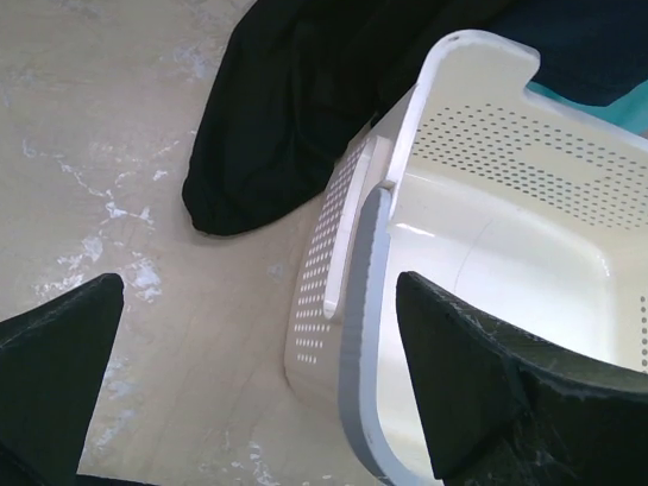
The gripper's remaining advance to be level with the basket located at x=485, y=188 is 0.241m.
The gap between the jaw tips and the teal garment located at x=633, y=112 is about 0.341m.
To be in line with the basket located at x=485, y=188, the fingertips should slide 0.212m to the right.
